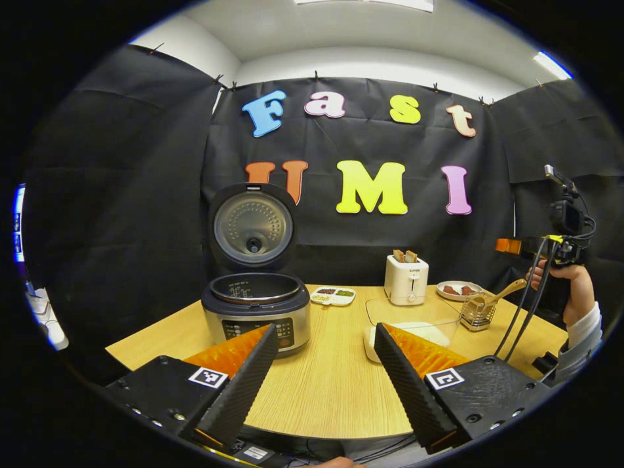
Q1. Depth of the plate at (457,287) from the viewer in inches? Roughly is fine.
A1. 28 inches

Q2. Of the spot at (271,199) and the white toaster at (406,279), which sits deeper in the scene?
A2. The white toaster at (406,279)

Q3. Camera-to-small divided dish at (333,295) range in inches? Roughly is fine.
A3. 29 inches

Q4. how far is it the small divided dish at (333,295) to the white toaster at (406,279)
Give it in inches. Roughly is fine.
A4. 11 inches

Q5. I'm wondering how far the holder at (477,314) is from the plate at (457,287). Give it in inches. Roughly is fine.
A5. 15 inches

